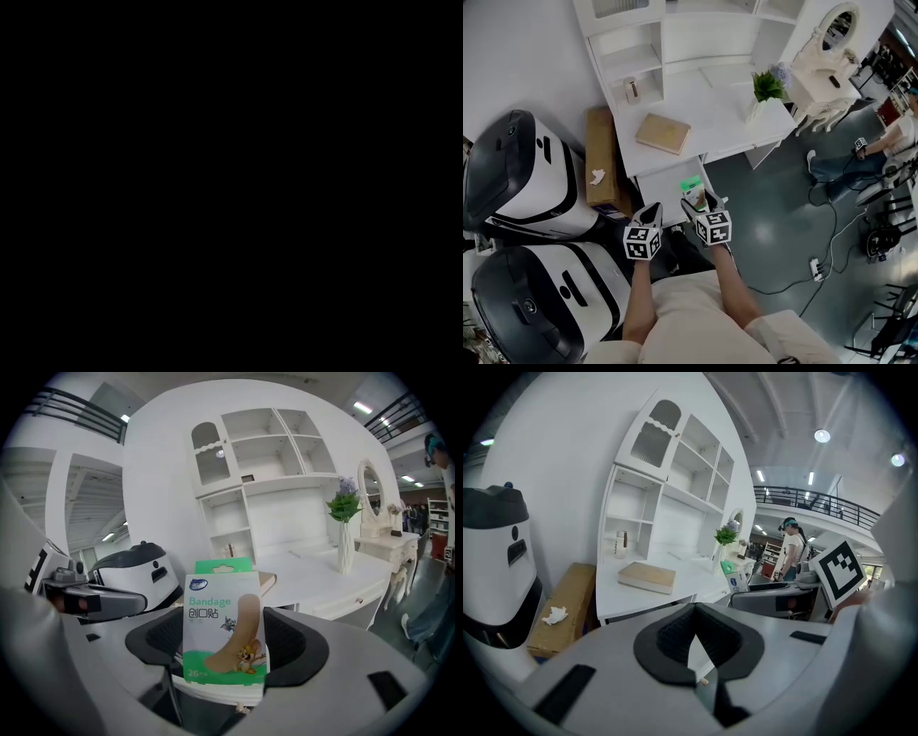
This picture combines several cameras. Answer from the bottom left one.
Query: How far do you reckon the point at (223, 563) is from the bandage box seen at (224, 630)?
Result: Roughly 6.1cm.
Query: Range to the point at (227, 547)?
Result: Roughly 68.7cm.
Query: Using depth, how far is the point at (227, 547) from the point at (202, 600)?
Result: Roughly 61.1cm.
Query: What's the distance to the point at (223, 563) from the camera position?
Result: Roughly 10.7cm.
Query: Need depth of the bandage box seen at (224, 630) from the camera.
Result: Roughly 7.6cm.
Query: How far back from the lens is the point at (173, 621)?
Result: Roughly 6.8cm.
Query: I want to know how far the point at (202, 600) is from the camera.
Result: Roughly 8.3cm.
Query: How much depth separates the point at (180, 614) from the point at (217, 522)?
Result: Roughly 78.8cm.
